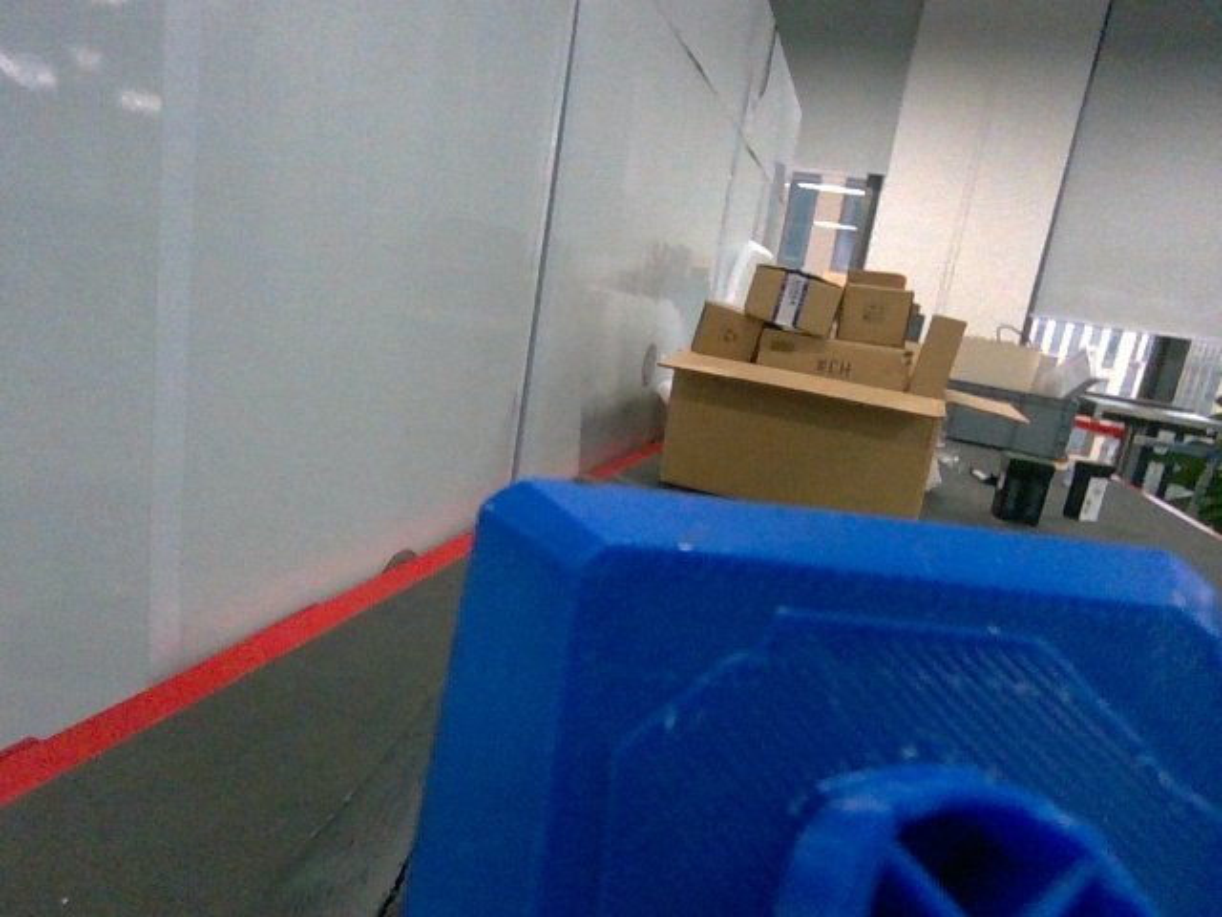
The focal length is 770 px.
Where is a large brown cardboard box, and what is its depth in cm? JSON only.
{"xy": [863, 363], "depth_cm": 137.7}
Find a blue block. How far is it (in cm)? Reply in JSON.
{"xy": [608, 593], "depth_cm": 6.8}
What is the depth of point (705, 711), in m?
0.069
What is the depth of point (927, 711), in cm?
7.3
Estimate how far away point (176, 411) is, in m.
0.599
